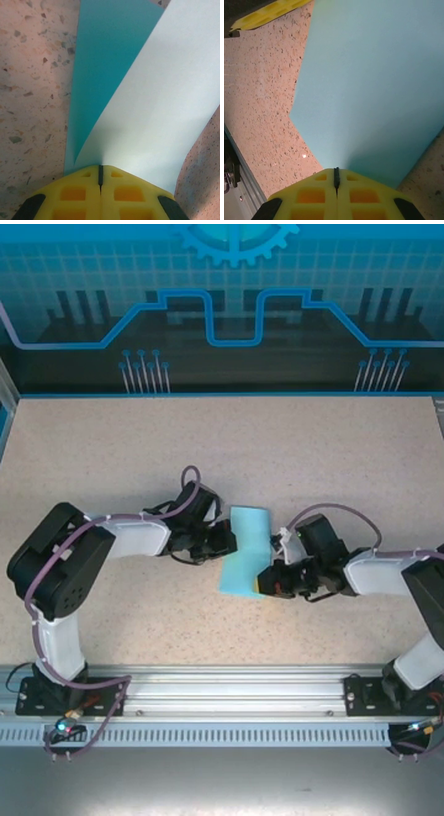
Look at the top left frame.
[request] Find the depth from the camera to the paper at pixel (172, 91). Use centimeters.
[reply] Estimated at 12.2 cm.
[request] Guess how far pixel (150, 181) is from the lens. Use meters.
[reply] Around 0.129 m.
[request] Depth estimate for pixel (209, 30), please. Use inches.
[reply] That's 5.2 in.
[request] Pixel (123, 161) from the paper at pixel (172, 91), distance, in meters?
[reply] Roughly 0.056 m in a straight line.
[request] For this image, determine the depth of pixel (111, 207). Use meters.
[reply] I'd say 0.057 m.
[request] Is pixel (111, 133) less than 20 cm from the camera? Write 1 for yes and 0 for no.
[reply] 1
